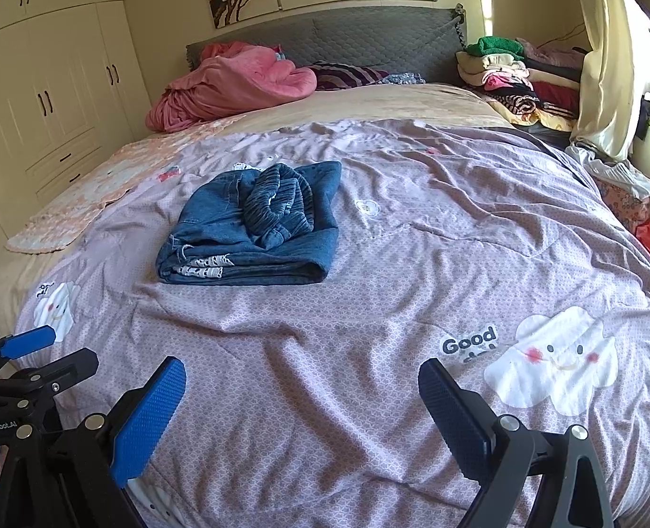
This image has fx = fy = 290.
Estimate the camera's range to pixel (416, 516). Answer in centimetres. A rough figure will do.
Approximately 11 centimetres.

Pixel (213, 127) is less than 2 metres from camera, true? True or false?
true

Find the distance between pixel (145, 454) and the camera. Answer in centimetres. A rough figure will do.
Looks like 6 centimetres.

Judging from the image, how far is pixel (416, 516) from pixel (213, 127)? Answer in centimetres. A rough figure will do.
My estimate is 129 centimetres.

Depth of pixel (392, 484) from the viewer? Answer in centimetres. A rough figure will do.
That's 13 centimetres.

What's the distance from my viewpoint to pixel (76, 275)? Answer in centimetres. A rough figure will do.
Around 33 centimetres.

